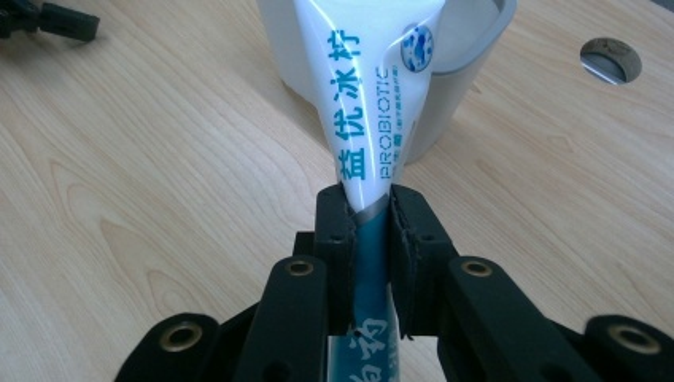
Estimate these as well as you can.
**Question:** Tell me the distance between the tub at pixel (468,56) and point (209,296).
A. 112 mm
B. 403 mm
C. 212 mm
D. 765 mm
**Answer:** C.

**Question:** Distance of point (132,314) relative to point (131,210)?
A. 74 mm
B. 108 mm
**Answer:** A.

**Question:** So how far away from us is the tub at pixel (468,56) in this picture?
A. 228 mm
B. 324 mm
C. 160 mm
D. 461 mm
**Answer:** C.

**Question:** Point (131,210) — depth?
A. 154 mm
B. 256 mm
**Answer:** B.

